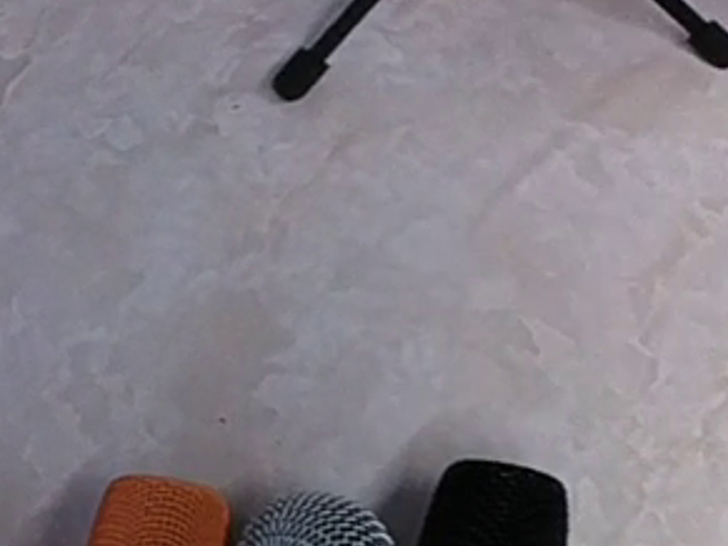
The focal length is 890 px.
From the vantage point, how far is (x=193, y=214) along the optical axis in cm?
33.5

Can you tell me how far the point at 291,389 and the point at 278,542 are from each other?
0.076 m

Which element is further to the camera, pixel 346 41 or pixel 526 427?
pixel 346 41

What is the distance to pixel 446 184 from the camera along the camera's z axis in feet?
1.097

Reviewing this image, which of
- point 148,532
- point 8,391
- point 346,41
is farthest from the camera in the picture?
point 346,41

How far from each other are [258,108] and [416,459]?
0.156 m

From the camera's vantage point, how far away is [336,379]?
11.98 inches

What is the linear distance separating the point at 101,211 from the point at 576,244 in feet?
0.601

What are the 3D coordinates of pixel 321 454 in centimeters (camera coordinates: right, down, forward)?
(-1.4, 6.1, 29.3)

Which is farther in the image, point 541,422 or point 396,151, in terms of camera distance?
point 396,151

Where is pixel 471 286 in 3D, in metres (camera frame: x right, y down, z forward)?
(0.039, 0.005, 0.316)

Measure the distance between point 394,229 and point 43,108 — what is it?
0.536 feet

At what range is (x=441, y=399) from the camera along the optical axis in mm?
299

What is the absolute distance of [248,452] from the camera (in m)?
0.295

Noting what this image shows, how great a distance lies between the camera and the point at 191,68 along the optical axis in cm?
36.6

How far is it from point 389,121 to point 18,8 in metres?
0.192

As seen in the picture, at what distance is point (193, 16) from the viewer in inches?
14.91

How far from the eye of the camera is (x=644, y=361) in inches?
11.82

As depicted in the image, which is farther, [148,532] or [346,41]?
[346,41]

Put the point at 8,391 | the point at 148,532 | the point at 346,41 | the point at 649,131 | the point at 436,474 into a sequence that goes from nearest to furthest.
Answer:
the point at 148,532
the point at 436,474
the point at 8,391
the point at 649,131
the point at 346,41

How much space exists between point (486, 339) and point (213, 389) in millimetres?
97

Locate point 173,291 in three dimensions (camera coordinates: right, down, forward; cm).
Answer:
(-7.0, 0.7, 32.2)

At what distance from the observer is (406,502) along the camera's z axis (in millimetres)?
285
